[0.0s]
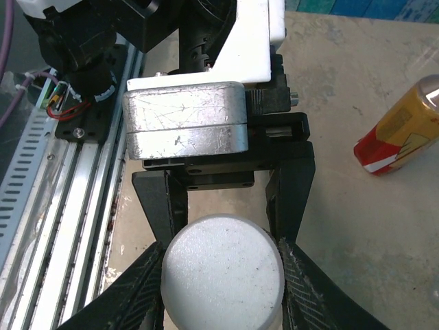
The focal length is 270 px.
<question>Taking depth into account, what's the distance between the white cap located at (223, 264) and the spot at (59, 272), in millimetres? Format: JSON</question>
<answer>{"result_mm": 309}</answer>
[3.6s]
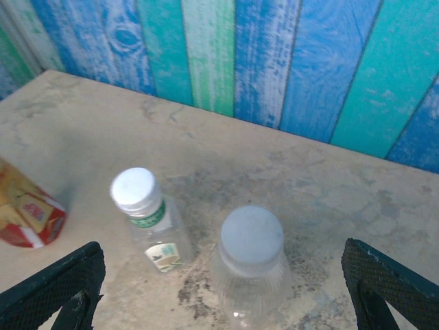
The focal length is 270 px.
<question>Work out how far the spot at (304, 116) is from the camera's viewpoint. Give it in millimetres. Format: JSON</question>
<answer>{"result_mm": 475}</answer>
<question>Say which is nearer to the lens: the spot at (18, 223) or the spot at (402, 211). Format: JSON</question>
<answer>{"result": "spot at (18, 223)"}</answer>
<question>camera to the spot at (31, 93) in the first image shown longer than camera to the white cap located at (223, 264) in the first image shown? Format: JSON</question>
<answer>{"result": true}</answer>
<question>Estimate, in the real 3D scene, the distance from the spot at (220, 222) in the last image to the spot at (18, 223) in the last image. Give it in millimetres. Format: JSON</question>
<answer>{"result_mm": 256}</answer>
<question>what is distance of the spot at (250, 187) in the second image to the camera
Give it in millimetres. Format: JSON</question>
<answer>{"result_mm": 422}</answer>
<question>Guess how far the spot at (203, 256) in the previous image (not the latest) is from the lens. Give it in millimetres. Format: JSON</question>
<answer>{"result_mm": 83}</answer>
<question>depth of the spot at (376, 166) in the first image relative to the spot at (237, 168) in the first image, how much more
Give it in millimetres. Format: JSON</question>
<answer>{"result_mm": 226}</answer>
